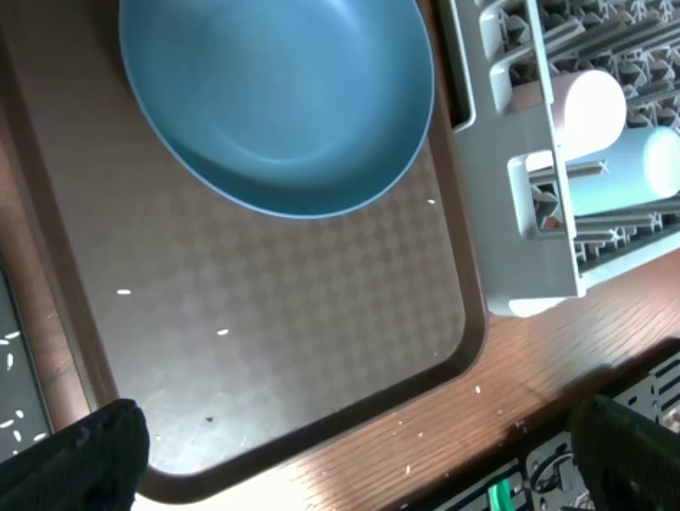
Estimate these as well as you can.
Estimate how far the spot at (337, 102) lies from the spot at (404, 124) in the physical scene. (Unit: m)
0.053
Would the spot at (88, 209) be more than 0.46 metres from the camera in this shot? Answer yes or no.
No
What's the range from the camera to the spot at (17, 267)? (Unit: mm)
270
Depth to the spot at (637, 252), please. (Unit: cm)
46.5
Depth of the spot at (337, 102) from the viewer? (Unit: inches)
13.7
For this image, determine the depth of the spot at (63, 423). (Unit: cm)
28.0
